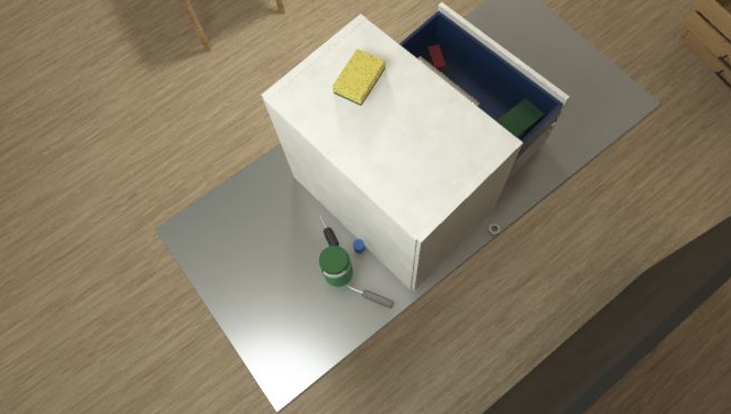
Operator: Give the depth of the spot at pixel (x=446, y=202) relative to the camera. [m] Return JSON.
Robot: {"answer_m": 1.0}
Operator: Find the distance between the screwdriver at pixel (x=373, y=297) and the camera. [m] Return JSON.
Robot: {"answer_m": 1.3}
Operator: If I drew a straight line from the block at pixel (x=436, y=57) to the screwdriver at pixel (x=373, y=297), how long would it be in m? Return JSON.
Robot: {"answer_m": 0.6}
